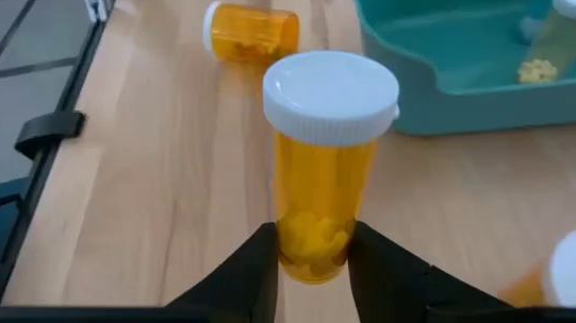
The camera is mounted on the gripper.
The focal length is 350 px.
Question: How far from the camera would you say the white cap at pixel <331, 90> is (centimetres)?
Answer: Roughly 6.4 centimetres

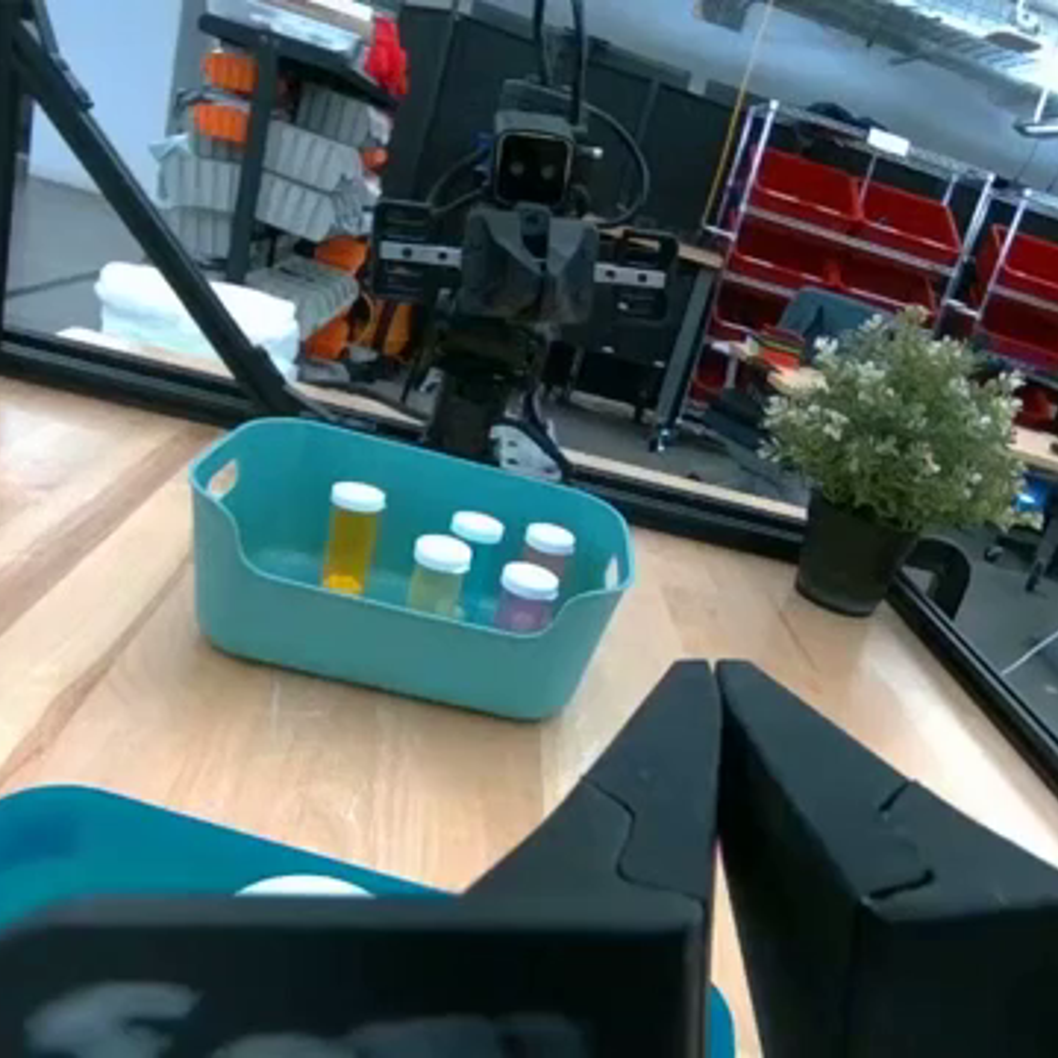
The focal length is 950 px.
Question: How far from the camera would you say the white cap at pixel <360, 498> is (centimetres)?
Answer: Roughly 47.8 centimetres

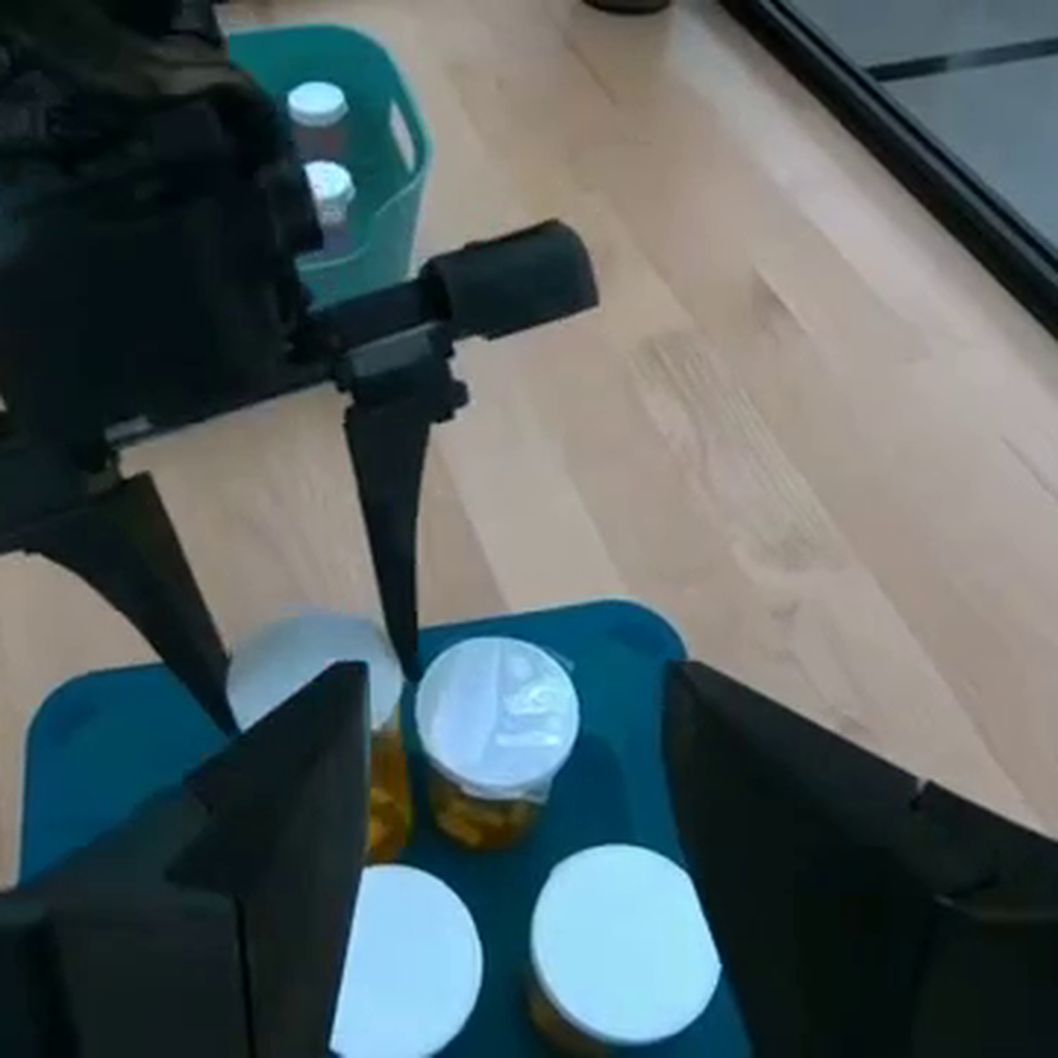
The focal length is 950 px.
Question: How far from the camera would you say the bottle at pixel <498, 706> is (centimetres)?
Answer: Roughly 25.9 centimetres

